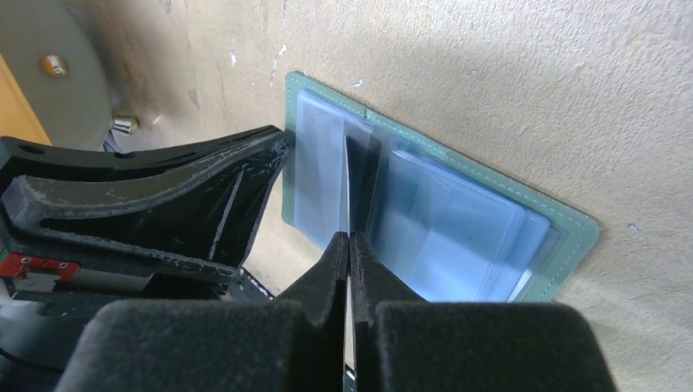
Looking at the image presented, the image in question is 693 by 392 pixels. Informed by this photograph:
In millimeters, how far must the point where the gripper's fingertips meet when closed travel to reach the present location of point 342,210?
47

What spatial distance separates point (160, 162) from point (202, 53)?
0.126 meters

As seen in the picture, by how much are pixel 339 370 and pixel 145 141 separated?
476 millimetres

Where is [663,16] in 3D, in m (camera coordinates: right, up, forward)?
(0.076, 0.045, 0.085)

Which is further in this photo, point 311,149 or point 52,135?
point 52,135

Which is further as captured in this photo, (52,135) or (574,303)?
(52,135)

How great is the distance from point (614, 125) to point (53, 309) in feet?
0.613

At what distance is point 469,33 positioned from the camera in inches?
4.67

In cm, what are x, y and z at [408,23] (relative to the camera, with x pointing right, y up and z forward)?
(2.1, 6.7, 13.2)

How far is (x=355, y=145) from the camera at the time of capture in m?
0.171

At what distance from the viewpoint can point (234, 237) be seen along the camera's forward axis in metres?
0.192

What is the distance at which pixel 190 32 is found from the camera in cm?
25.1

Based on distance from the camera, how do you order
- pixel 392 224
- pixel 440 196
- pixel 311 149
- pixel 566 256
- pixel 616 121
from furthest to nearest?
pixel 311 149 > pixel 392 224 > pixel 440 196 > pixel 566 256 > pixel 616 121

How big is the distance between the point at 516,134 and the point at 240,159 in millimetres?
124

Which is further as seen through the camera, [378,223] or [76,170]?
[378,223]

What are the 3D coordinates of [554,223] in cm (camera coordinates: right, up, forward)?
(6.8, -0.7, 11.9)

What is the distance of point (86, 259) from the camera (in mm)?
121

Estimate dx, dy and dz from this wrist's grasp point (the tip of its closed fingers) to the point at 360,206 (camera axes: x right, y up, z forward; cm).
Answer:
(0.6, 1.3, 3.4)

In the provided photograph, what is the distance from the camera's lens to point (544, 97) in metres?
0.111

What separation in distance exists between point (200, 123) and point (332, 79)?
0.179 m

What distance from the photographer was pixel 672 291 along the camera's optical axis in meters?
0.108

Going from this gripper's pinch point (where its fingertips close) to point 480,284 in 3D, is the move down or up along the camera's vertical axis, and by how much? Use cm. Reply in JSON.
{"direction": "down", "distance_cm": 2.0}

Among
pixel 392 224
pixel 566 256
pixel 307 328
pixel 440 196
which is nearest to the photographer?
pixel 307 328

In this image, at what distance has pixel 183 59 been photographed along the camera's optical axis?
0.275 metres

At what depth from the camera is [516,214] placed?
0.124 metres

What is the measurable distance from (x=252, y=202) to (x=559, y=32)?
0.157 meters

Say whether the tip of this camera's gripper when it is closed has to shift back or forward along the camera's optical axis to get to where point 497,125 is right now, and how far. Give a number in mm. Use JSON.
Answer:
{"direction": "back", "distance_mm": 25}
